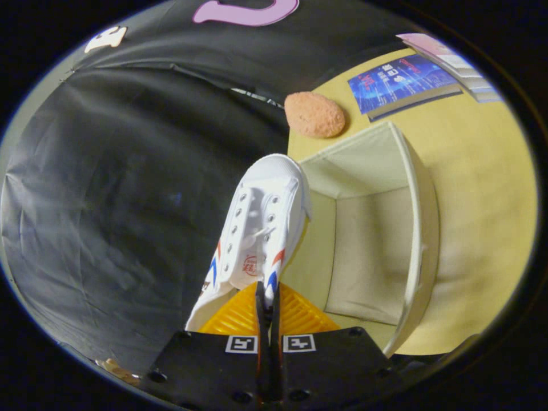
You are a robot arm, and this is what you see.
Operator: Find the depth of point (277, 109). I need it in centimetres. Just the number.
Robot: 72
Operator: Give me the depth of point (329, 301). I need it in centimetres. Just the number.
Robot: 31
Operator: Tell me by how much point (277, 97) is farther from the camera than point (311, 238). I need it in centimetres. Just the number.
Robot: 38
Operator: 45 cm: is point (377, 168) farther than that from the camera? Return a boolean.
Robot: false
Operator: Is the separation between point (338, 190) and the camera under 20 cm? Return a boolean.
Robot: false
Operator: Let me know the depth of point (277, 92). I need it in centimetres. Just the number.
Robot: 66
